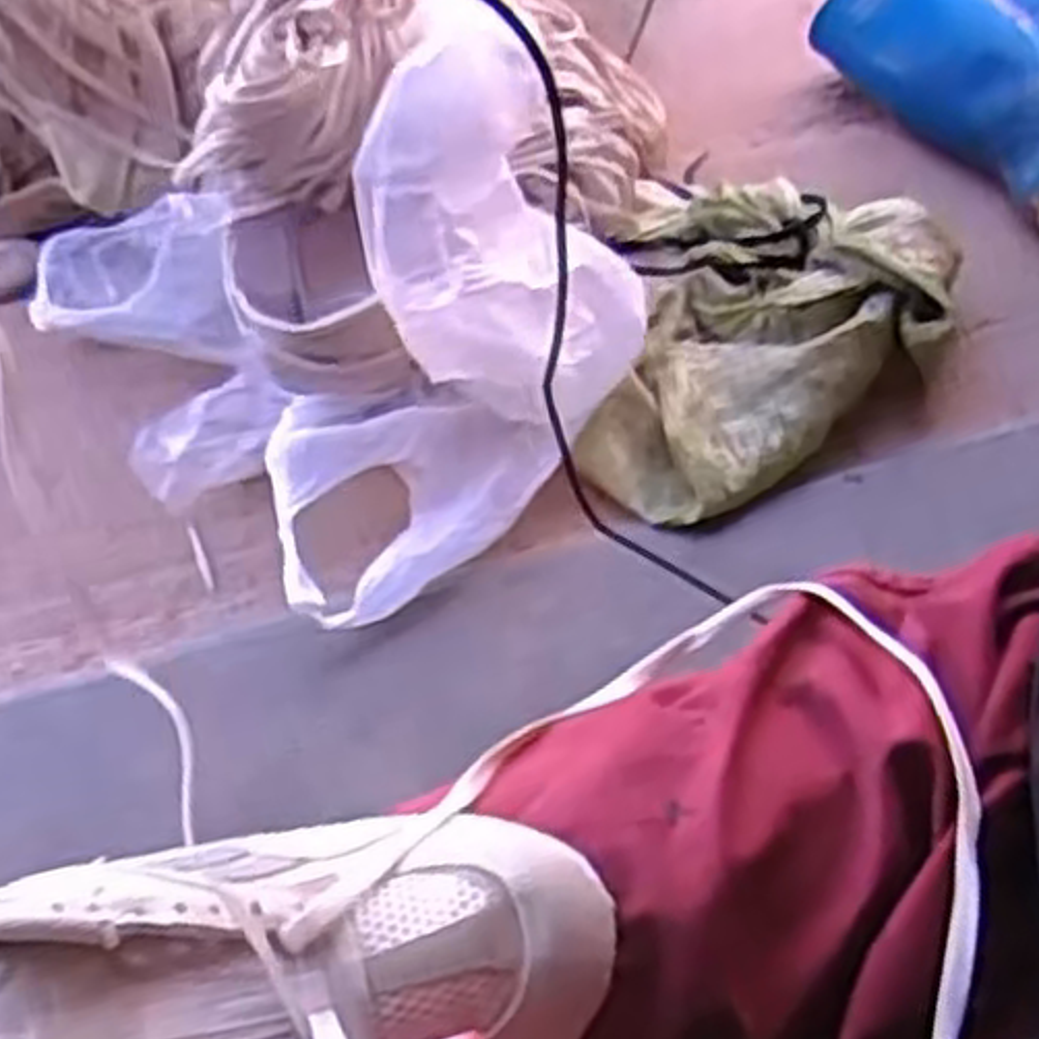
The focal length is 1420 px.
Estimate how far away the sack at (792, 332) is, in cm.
107.8
